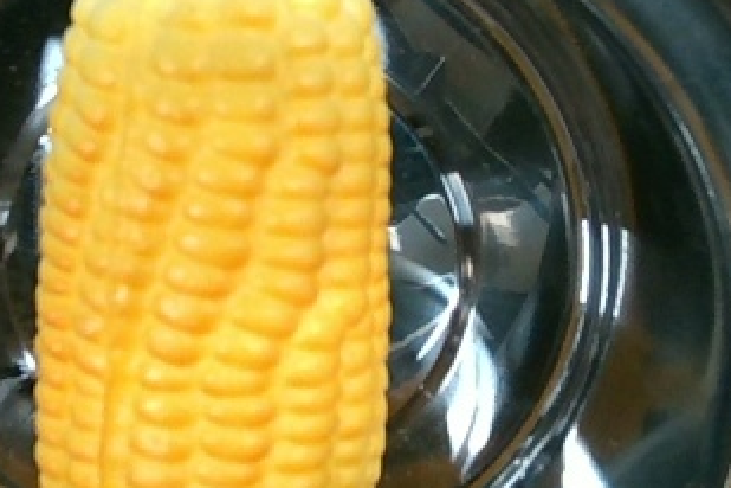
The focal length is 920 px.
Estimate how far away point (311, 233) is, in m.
0.100
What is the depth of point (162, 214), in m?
0.098
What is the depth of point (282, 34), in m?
0.094
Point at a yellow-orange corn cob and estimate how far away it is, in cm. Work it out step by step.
Position in the image: (214, 304)
Edges: (42, 202), (387, 206)
Apparent span = √((387 − 42)² + (206 − 202)²) = 345 px
Actual span ≈ 3.9 cm
Distance = focal length × actual span ÷ apparent span = 920 × 3.9 ÷ 345 = 10.4 cm
